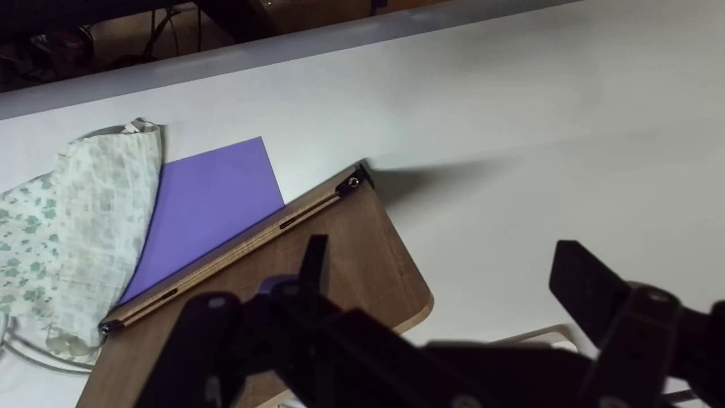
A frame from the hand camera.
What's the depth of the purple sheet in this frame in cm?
The camera is 55.1cm from the purple sheet.
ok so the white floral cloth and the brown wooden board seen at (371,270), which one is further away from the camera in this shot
The white floral cloth is more distant.
